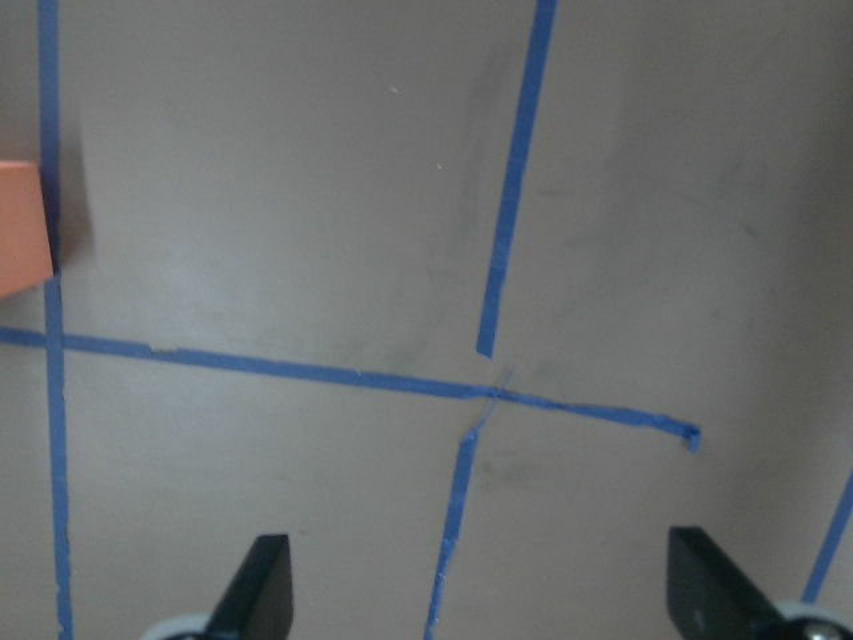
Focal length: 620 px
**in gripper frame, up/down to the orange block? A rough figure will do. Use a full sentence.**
In the tool frame, the up-or-down offset from the tool line to the orange block is 78 mm up.

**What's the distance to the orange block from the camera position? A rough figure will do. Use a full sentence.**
The camera sees the orange block at a depth of 316 mm.

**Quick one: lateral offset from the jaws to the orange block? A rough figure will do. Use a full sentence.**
Taken left-right from the claw, the orange block is located 221 mm to the left.

